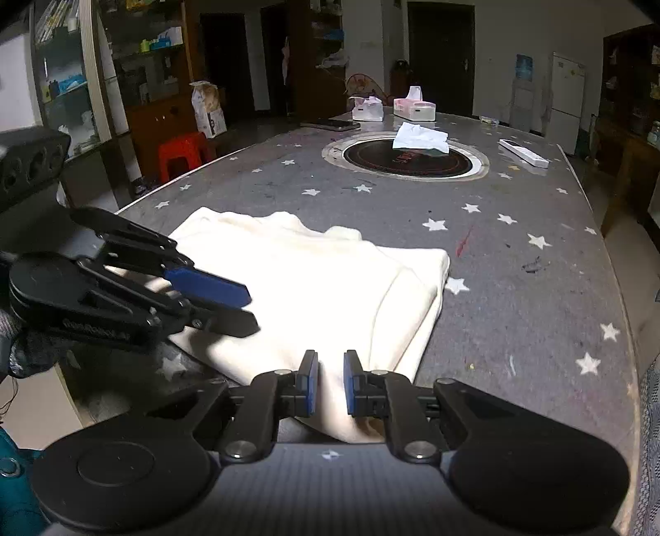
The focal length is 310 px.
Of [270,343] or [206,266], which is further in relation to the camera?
[206,266]

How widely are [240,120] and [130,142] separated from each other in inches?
120.27

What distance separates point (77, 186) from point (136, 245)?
1828mm

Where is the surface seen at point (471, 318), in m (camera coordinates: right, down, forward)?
(0.105, 0.024, 0.210)

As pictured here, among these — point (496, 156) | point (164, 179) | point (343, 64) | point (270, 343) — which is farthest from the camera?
point (343, 64)

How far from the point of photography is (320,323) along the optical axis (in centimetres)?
19.2

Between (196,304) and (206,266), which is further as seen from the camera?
(206,266)

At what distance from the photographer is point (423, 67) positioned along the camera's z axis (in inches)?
144.05

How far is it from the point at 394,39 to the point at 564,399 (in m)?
4.893

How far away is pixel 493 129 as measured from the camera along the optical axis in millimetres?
750

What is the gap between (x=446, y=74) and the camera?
3599mm

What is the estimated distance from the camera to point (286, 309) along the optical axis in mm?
206

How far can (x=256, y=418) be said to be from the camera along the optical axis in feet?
0.229

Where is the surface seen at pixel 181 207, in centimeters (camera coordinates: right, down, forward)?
(-21.5, -11.3, 39.7)

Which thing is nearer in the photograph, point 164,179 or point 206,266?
point 206,266

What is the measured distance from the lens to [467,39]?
3.108 meters

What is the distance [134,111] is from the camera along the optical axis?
1.521 meters

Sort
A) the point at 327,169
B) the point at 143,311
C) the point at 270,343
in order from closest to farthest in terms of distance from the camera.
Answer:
the point at 143,311, the point at 270,343, the point at 327,169

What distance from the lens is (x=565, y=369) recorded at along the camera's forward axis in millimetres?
164

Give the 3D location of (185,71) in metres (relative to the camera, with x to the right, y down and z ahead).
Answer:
(-1.157, -1.710, 1.805)

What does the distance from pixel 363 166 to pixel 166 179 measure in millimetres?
1834

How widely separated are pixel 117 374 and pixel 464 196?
0.428m

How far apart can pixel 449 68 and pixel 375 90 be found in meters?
1.349
